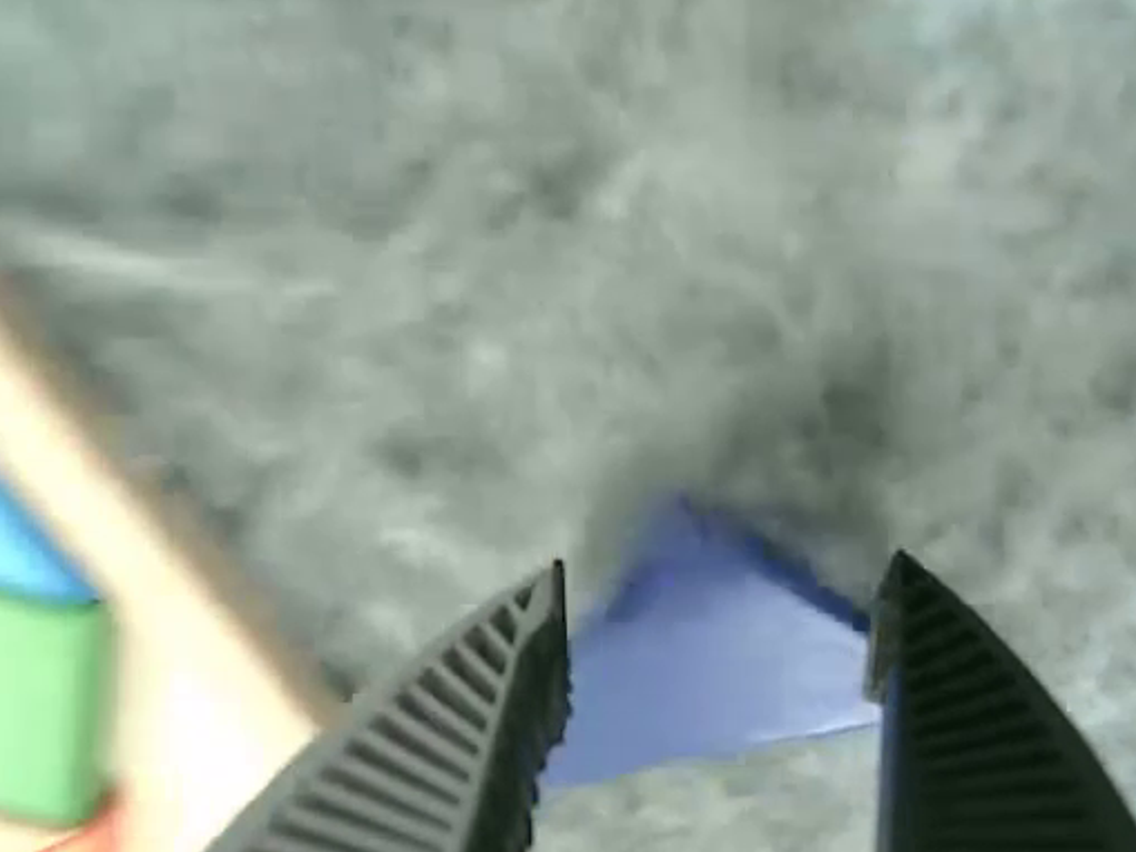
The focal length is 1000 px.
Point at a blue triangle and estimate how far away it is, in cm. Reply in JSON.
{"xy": [721, 652], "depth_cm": 12.6}
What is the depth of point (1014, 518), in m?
0.128
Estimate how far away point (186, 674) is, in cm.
13.1
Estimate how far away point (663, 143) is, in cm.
11.1
